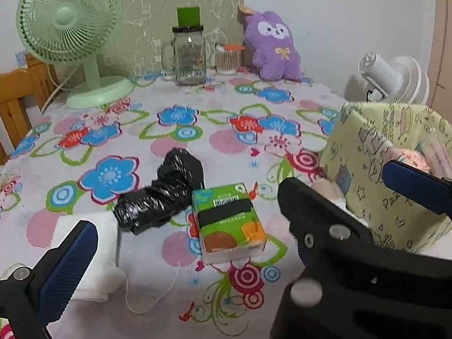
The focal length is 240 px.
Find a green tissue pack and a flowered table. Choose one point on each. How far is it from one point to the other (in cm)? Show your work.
Green tissue pack: pixel (227, 223), depth ≈ 19.8 cm
Flowered table: pixel (155, 331), depth ≈ 14.4 cm
Offset across the image ≈ 9.4 cm
Depth offset = 19.8 − 14.4 = 5.4 cm
Distance = √(offset across the image² + depth offset²) = √(9.4² + 5.4²) = 10.8 cm
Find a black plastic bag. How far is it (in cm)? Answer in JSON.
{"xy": [163, 198], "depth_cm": 23.0}
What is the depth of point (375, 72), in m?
0.589
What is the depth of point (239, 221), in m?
0.198
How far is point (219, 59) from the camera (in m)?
0.603
